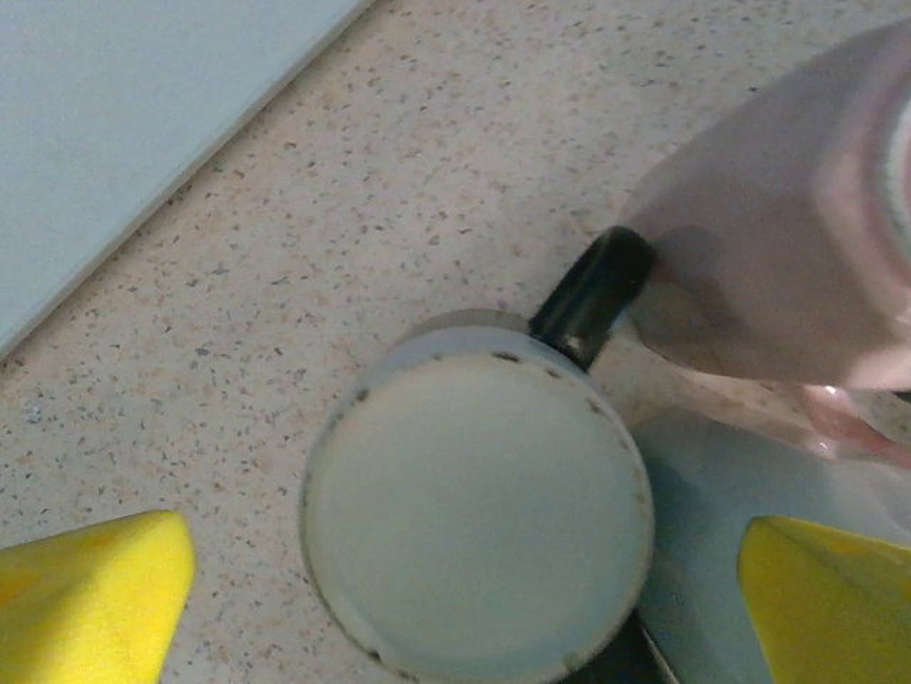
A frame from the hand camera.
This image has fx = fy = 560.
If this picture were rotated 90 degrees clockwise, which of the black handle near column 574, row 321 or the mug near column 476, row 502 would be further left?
the mug

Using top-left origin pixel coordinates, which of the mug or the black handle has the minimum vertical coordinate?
the black handle

